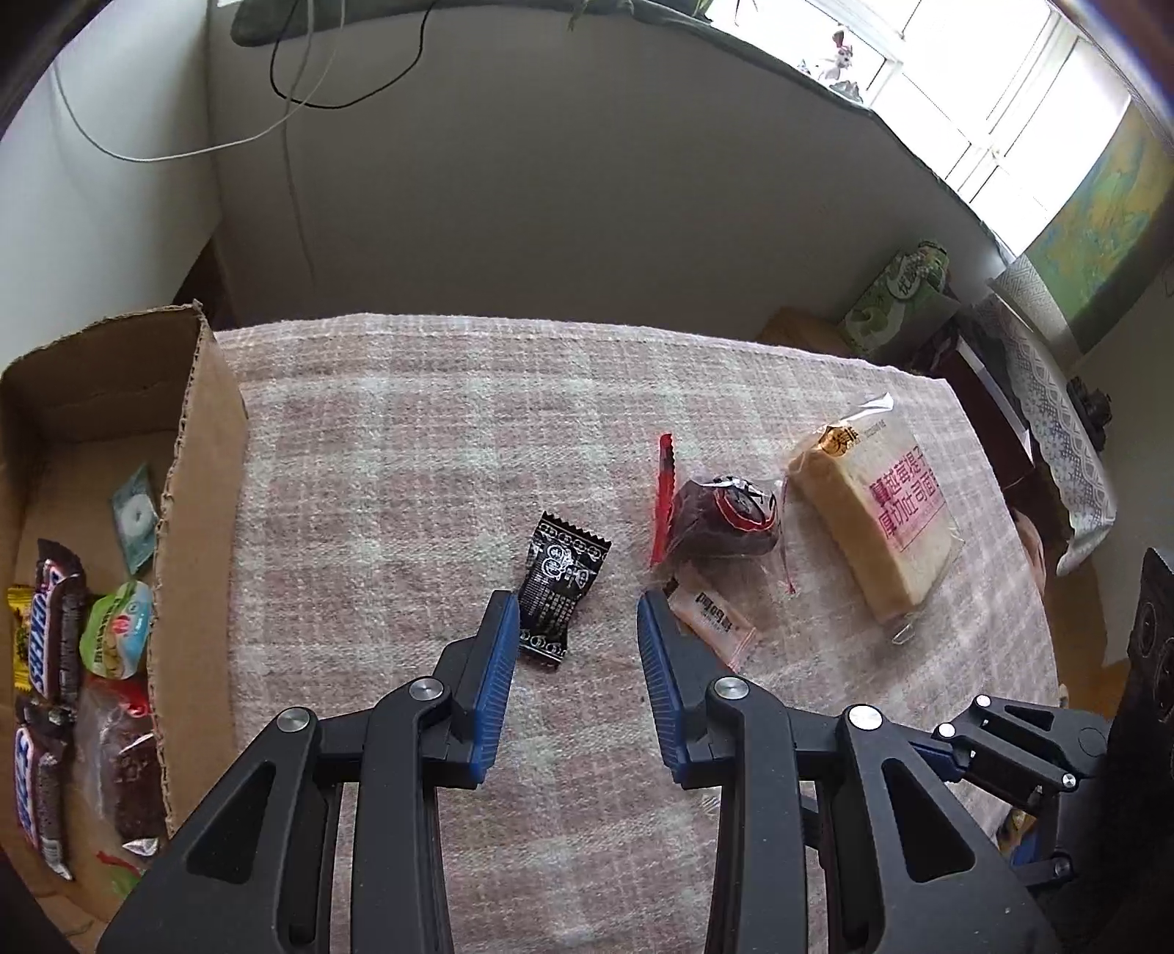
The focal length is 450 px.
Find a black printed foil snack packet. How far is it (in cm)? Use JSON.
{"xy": [564, 558], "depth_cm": 16.2}
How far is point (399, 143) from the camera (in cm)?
37.5
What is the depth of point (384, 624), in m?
0.142
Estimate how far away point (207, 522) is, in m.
0.107
